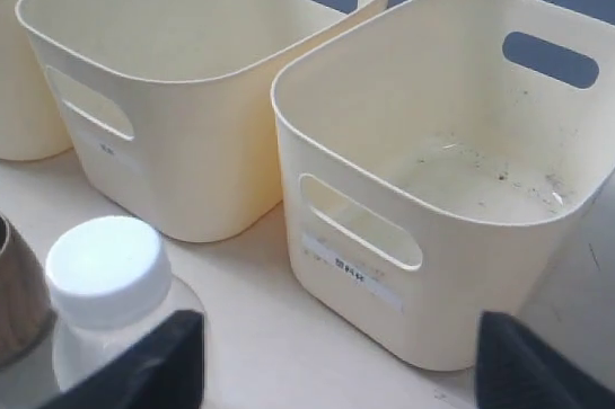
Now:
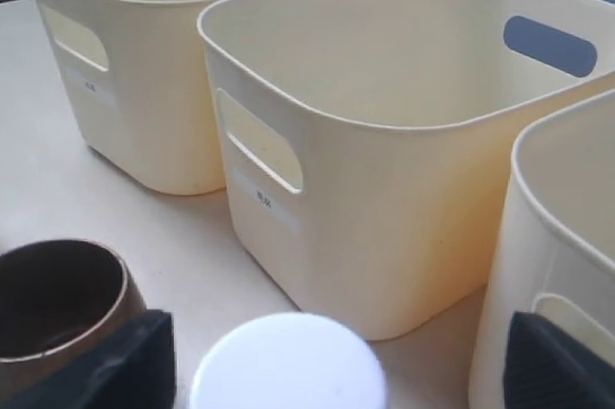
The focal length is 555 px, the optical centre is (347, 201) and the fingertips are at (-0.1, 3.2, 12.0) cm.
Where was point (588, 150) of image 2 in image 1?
[336, 77]
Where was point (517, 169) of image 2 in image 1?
[274, 102]
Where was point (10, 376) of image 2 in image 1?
out of view
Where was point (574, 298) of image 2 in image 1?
[314, 172]
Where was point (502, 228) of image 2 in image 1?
[278, 141]
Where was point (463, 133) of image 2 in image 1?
[240, 79]
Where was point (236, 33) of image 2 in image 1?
[53, 16]
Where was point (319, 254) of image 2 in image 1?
[159, 183]
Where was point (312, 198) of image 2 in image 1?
[143, 143]
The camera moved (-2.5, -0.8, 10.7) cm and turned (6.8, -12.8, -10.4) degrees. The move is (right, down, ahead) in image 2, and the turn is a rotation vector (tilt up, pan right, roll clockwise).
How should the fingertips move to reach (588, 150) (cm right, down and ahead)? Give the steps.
Same point in image 1: (336, 77)
Lens distortion: small
With the camera's turn undone = (336, 77) rotated by (-6.8, 12.8, 10.4) degrees = (477, 154)
Shift in x = 477 - 588 = -111 px
Pixels from centre = 477 - 347 = 130 px
Depth = (focal length · move right - pixels from centre · move ahead) / shift = (555 · (-2.5) - 130 · 10.7) / (-111) = (-1387.5 - 1391) / (-111) = -2778.5 / (-111) = 25.0 cm
Right of the camera = (x - centre x) · depth / focal length = (588 - 347) · 25.0 / 555 = 10.9 cm
Down from the camera = (y - centre y) · depth / focal length = (150 - 201) · 25.0 / 555 = -2.3 cm
From the fingertips = (right, down, depth) - fingertips = (10.9, -2.3, 25.0) - (-0.1, 3.2, 12.0) = (11.0, -5.5, 13.0) cm
If I closed now, would that point be between the fingertips? no
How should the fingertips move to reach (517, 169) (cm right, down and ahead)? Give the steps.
Same point in image 1: (274, 102)
Lens distortion: small
With the camera's turn undone = (274, 102) rotated by (-6.8, 12.8, 10.4) degrees = (411, 169)
Shift in x = 411 - 517 = -106 px
Pixels from centre = 411 - 347 = 64 px
Depth = (focal length · move right - pixels from centre · move ahead) / shift = (555 · (-2.5) - 64 · 10.7) / (-106) = (-1387.5 - 684.8) / (-106) = -2072.3 / (-106) = 19.6 cm
Right of the camera = (x - centre x) · depth / focal length = (517 - 347) · 19.6 / 555 = 6.0 cm
Down from the camera = (y - centre y) · depth / focal length = (169 - 201) · 19.6 / 555 = -1.1 cm
From the fingertips = (right, down, depth) - fingertips = (6.0, -1.1, 19.6) - (-0.1, 3.2, 12.0) = (6.1, -4.3, 7.6) cm
If I closed now, would that point be between the fingertips? no
